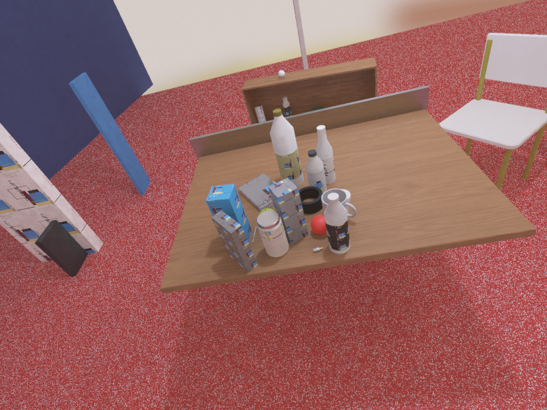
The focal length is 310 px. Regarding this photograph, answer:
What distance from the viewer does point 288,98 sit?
83.78 inches

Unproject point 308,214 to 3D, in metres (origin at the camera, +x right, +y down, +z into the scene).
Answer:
(0.126, 0.033, 1.121)

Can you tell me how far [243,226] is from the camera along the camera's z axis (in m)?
1.041

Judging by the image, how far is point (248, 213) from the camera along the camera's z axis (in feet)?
3.932

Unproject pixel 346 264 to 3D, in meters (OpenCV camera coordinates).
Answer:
(0.222, 0.180, 0.954)

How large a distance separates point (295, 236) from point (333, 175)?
32.3 centimetres

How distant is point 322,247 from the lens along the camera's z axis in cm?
98.1

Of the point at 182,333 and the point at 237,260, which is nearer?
the point at 237,260

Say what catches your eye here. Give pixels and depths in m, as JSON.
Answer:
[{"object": "bottle", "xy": [315, 171], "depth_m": 1.117}, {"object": "box", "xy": [234, 240], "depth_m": 0.889}]

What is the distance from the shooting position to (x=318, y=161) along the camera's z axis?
3.646 ft

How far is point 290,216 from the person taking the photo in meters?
0.968

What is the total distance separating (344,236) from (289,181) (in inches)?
9.02

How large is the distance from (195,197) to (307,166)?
0.527 m

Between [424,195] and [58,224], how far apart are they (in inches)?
93.19

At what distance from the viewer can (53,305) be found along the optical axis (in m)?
2.145

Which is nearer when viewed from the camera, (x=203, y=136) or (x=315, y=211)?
(x=315, y=211)

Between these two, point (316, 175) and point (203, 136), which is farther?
point (203, 136)

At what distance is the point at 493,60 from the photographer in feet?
6.030
